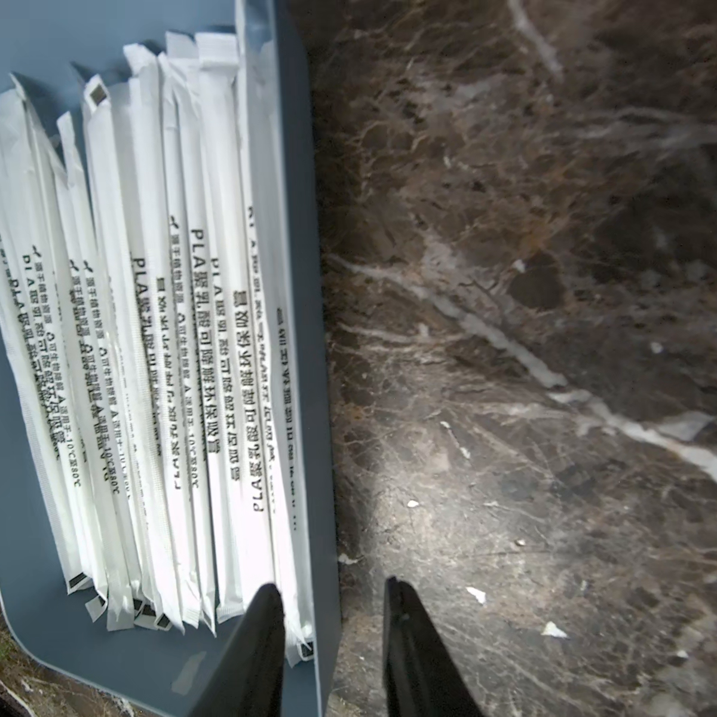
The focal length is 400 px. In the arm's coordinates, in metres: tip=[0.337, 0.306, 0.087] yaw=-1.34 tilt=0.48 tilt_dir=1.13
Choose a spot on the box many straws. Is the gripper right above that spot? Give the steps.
Box many straws: pixel (147, 347)
Where the gripper would land: (400, 472)
Error right in the picture ≈ -0.117 m
Error up in the picture ≈ 0.043 m
Picture right, in the arm's axes = (cos(yaw), sin(yaw)) = (cos(-1.34), sin(-1.34)) = (0.229, -0.973)
Picture up, in the arm's axes = (-sin(yaw), cos(yaw)) = (0.973, 0.229)
Move = error right × picture right + error up × picture up = -0.117 × (0.229, -0.973) + 0.043 × (0.973, 0.229) = (0.015, 0.124) m
Goal = tip + move = (0.337, 0.306) + (0.015, 0.124) = (0.352, 0.430) m
Distance to move = √(0.015² + 0.124²) = 0.125 m
Lined up (within 0.02 m)? 0.125 ≥ 0.02, so no
